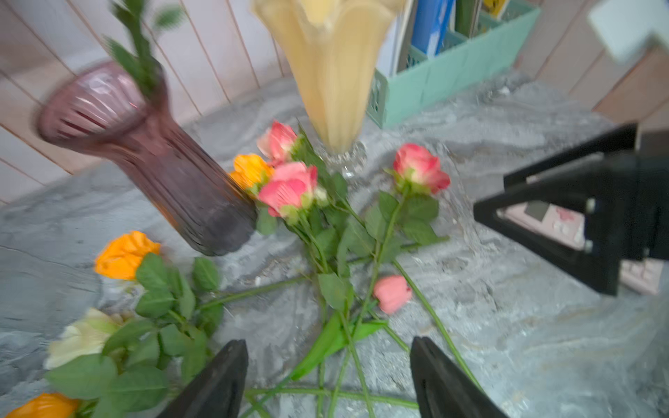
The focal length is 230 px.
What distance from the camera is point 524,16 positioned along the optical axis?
1.298 feet

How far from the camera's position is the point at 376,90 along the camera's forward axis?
1.248 ft

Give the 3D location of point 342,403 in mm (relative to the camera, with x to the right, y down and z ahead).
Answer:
(15, 189, 249)

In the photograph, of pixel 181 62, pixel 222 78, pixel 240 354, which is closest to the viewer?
pixel 240 354

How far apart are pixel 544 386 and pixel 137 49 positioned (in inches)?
17.83

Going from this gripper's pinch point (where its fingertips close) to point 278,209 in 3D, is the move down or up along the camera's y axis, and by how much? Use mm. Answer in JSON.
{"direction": "up", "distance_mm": 55}

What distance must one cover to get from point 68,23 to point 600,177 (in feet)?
2.028

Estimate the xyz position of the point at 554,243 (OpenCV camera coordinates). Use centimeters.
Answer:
(13.5, 1.7, 13.9)

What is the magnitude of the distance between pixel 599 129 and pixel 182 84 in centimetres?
75.1

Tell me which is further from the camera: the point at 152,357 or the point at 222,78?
the point at 222,78

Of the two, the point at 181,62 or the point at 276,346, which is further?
the point at 181,62

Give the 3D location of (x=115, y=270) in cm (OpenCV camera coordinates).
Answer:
(-26.7, 6.7, 29.3)

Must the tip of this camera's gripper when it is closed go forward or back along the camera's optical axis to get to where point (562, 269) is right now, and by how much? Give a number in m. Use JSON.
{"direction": "forward", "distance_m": 0.042}

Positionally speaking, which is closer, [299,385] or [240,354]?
[240,354]

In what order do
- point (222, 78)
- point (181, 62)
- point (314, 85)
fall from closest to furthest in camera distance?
point (314, 85) < point (181, 62) < point (222, 78)

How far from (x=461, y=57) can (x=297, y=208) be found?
36.8cm

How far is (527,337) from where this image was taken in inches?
10.29

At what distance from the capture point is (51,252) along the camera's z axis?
0.367 metres

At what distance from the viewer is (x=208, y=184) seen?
0.256m

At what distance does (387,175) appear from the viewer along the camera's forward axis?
380mm

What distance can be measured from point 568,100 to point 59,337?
857 mm

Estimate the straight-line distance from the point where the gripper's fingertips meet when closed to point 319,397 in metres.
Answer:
0.205

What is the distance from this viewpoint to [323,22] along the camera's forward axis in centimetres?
17.4

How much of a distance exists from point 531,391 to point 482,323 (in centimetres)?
6.8

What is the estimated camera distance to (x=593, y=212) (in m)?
0.125

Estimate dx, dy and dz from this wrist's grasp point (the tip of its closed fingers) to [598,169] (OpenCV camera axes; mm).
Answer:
(134, -71, 21)

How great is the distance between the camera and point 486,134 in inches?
15.77
